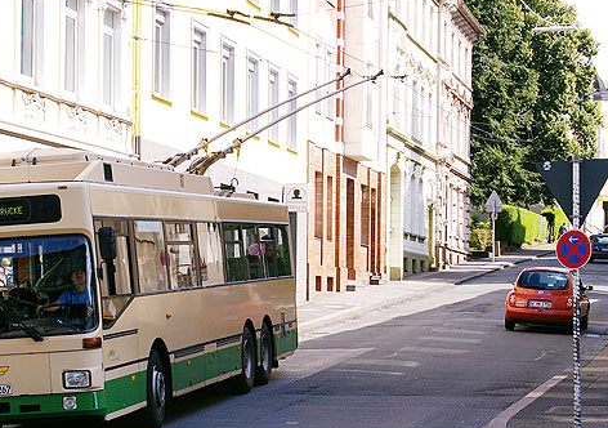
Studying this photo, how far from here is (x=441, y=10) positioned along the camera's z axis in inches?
2634

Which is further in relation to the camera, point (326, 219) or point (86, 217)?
point (326, 219)

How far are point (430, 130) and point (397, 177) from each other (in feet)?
28.5

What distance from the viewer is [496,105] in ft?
256

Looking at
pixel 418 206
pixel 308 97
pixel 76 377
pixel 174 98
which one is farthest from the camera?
pixel 418 206

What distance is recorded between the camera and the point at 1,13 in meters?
22.7

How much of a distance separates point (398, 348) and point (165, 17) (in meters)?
10.0

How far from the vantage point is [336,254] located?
4820 centimetres

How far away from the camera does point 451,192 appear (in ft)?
234

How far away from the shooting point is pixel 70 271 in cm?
1368

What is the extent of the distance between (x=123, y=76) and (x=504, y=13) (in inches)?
2065

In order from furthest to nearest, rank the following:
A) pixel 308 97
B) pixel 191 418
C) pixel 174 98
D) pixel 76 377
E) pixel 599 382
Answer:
1. pixel 308 97
2. pixel 174 98
3. pixel 599 382
4. pixel 191 418
5. pixel 76 377

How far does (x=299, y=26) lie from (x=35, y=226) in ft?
99.8

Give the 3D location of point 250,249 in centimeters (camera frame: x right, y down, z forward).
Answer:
(-84, 56, 2049)

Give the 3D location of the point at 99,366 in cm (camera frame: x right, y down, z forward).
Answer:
(-214, 160, 1357)

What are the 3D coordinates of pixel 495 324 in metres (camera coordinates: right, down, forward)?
(4.76, 2.75, 32.83)

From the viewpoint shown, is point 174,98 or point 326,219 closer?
point 174,98

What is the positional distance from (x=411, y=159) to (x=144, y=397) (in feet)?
152

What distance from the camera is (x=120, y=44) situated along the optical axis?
92.3 ft

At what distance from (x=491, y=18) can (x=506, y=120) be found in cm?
599

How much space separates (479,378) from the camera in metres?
21.8

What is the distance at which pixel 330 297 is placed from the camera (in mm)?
44207

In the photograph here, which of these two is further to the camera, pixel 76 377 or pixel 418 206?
pixel 418 206
